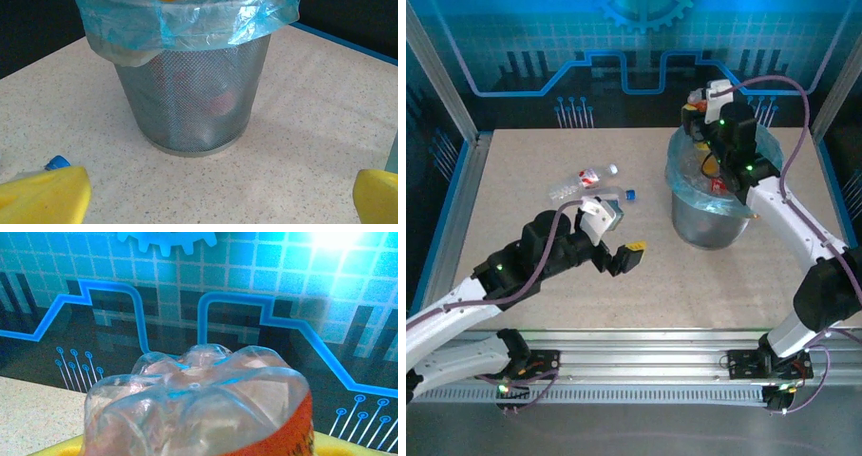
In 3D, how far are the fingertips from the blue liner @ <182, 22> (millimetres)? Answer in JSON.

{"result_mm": 167}

